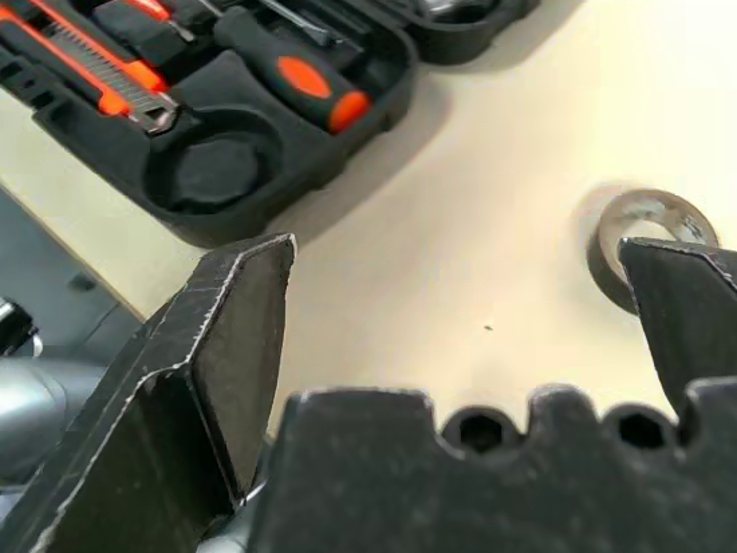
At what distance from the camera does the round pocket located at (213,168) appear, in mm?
232 millimetres.
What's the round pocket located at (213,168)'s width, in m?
0.059 metres.
